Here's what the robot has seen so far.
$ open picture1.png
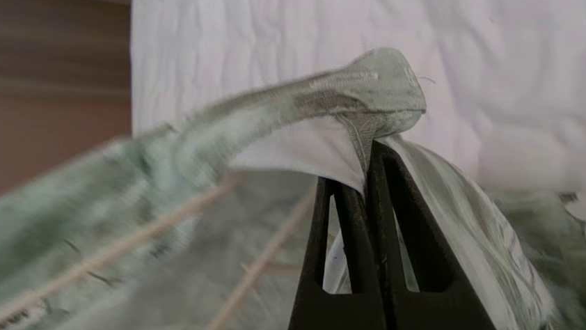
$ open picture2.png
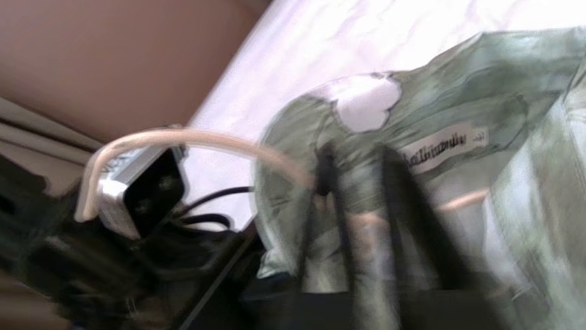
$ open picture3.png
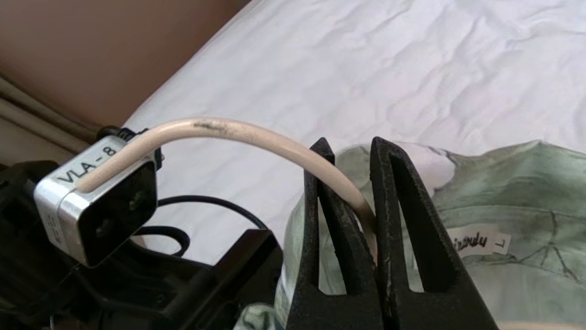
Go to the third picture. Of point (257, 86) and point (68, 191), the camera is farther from point (257, 86).
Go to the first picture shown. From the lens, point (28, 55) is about 1414 mm away.
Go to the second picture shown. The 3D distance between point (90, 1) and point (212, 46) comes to 434 mm.
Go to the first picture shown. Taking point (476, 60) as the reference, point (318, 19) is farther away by 135 mm.
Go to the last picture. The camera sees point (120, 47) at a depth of 1602 mm.
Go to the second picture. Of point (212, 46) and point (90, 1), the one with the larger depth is point (212, 46).
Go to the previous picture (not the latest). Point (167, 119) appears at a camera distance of 1787 mm.
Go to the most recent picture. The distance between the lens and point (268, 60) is 821 mm.
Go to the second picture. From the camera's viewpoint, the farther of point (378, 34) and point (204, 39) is point (204, 39).
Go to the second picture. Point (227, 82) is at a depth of 956 mm.
